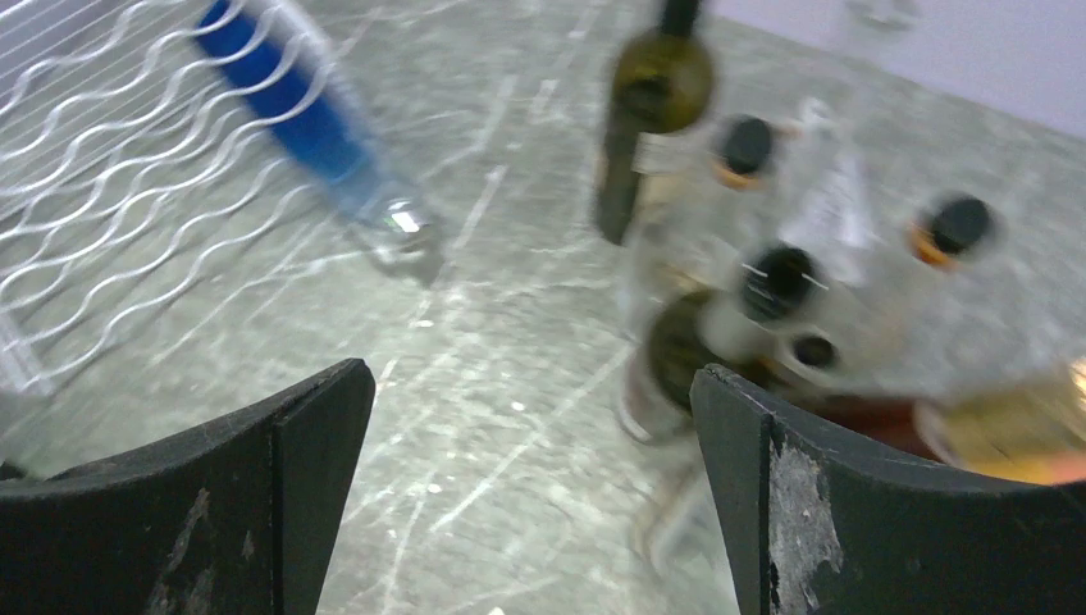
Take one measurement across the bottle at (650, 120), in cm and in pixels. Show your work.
True size ~ 6.3 cm
Opposite edges: (607, 108), (699, 134)
Size in the image = sqrt((699 - 607)**2 + (134 - 108)**2) = 96 px
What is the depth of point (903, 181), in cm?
54.0
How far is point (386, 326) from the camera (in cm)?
50.0
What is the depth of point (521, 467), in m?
0.459
